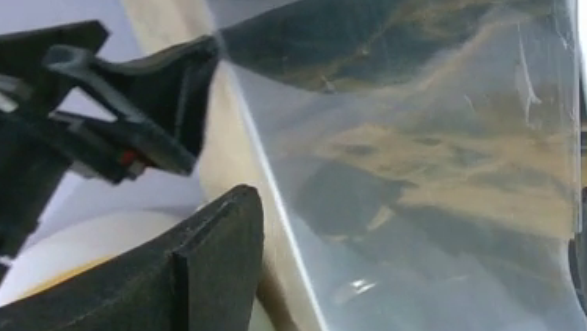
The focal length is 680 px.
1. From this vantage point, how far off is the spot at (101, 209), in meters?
0.677 meters
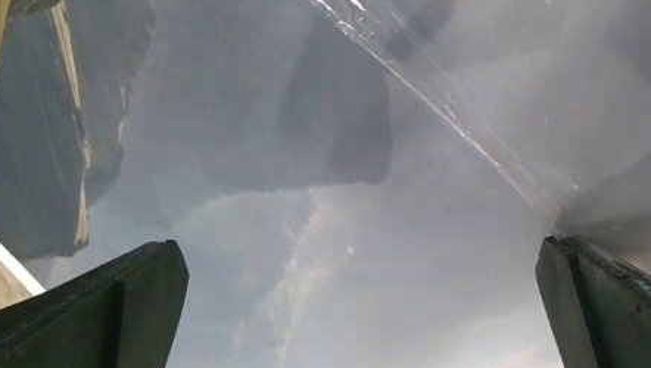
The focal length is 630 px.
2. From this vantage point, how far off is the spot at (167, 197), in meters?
0.221 meters
